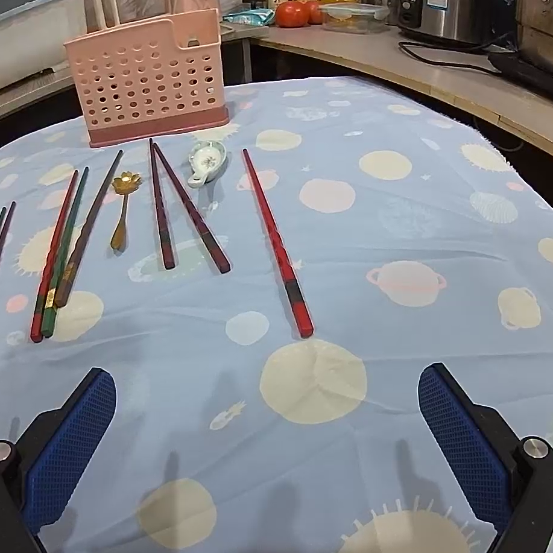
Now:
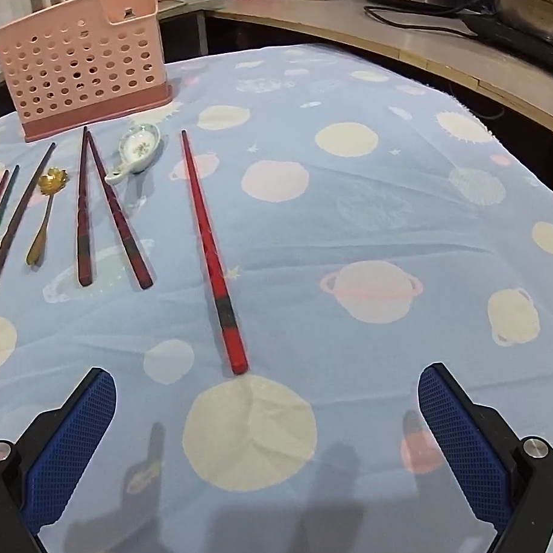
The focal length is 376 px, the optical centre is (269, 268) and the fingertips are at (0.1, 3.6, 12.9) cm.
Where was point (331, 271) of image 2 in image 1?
[375, 267]
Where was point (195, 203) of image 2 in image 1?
[262, 210]
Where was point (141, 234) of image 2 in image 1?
[216, 231]
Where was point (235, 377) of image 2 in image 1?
[302, 339]
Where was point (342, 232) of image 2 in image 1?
[383, 238]
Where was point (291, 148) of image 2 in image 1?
[339, 169]
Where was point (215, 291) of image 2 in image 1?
[284, 276]
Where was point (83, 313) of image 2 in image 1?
[167, 291]
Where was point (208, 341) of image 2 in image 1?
[280, 314]
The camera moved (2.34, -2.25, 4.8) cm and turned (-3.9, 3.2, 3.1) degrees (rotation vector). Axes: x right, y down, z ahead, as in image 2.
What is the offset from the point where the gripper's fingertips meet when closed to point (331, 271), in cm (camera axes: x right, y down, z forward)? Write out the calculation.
Same point in image 1: (375, 267)
Lens distortion: small
Corrected for the turn = (375, 267) rotated by (3.9, -3.2, -3.1) degrees = (352, 236)
Disparity in y = 236 - 271 = -35 px
Pixels from centre = 236 - 268 = -32 px
Depth = (focal length * move down - pixels from centre * move ahead) / disparity = (376 * (-2.25) - (-32) * 4.8) / (-35) = (-846 - (-153.6)) / (-35) = -692.4 / (-35) = 19.8 cm
Right of the camera = (x - centre x) * depth / focal length = (331 - 269) * 19.8 / 376 = 3.3 cm
Down from the camera = (y - centre y) * depth / focal length = (271 - 268) * 19.8 / 376 = 0.2 cm
From the fingertips = (right, down, depth) - fingertips = (3.3, 0.2, 19.8) - (0.1, 3.6, 12.9) = (3.2, -3.4, 6.9) cm
Between the fingers? no
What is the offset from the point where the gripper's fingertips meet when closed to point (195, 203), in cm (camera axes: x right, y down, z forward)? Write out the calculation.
Same point in image 1: (262, 210)
Lens distortion: small
Corrected for the turn = (262, 210) rotated by (3.9, -3.2, -3.1) degrees = (237, 184)
Disparity in x = 237 - 195 = 42 px
Pixels from centre = 237 - 269 = -32 px
Depth = (focal length * move right - pixels from centre * move ahead) / disparity = (376 * 2.34 - (-32) * 4.8) / 42 = (879.84 - (-153.6)) / 42 = 1033.44 / 42 = 24.6 cm
Right of the camera = (x - centre x) * depth / focal length = (195 - 269) * 24.6 / 376 = -4.8 cm
Down from the camera = (y - centre y) * depth / focal length = (203 - 268) * 24.6 / 376 = -4.3 cm
From the fingertips = (right, down, depth) - fingertips = (-4.8, -4.3, 24.6) - (0.1, 3.6, 12.9) = (-4.9, -7.9, 11.7) cm
Between the fingers? no
